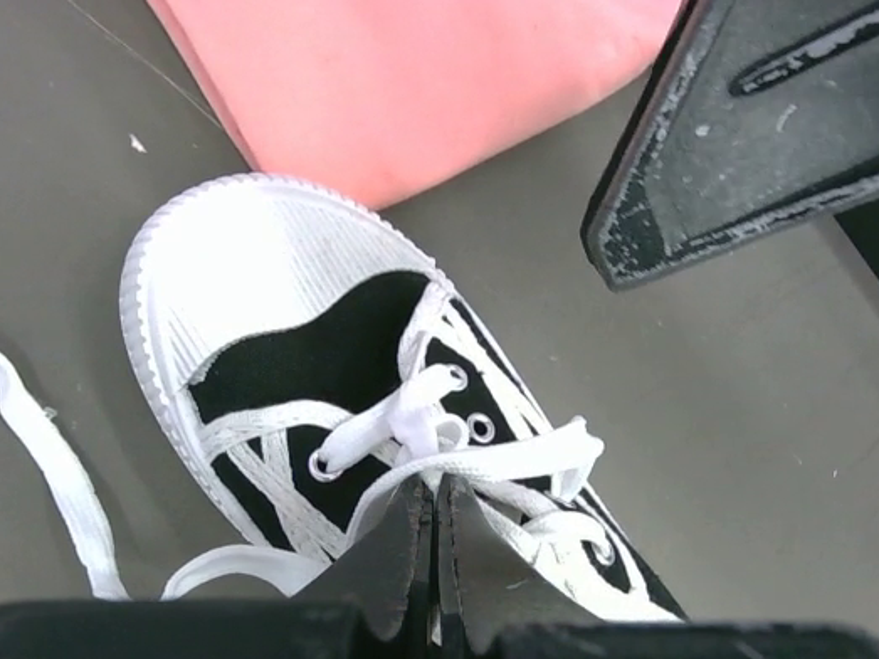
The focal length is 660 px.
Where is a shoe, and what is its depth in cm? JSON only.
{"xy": [313, 365], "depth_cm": 16.9}
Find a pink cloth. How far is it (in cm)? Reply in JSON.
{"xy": [373, 100], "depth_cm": 22.3}
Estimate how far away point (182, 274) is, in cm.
16.3
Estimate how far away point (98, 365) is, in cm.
18.8
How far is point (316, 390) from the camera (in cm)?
16.6
